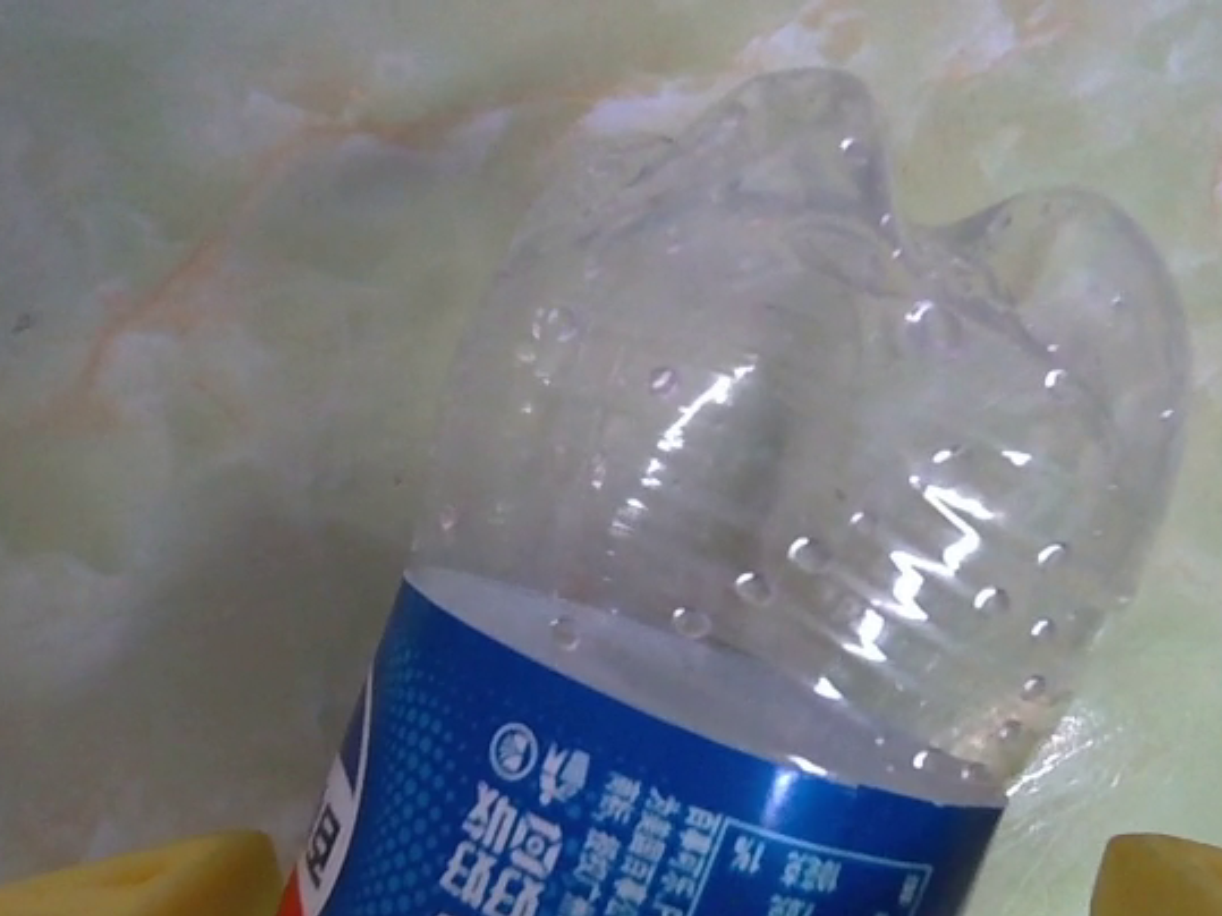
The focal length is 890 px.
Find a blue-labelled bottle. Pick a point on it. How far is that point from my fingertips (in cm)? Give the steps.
Where the fingertips would meet: at (685, 822), depth ≈ 9.5 cm
Blue-labelled bottle: at (803, 470), depth ≈ 11.6 cm
Ahead = object depth − fingertip depth = 11.6 − 9.5 = 2.1 cm
Right of the fingertips ≈ 1.6 cm
Down from the fingertips ≈ -3.9 cm
Straight-line distance = √(ahead² + right² + down²) = √(2.1² + 1.6² + (-3.9)²) = 4.7 cm
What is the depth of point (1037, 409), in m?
0.12
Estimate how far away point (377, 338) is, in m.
0.11
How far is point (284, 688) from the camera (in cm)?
10.4
